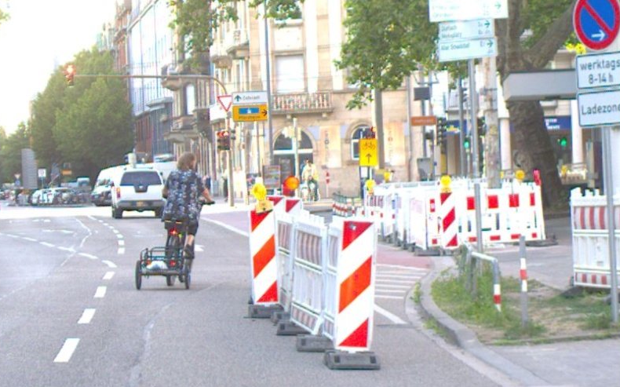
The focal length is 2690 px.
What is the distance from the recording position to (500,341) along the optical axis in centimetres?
2412

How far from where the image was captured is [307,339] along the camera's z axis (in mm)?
24721

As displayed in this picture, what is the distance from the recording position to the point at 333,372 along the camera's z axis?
67.8 feet

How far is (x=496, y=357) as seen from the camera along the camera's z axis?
22538 mm
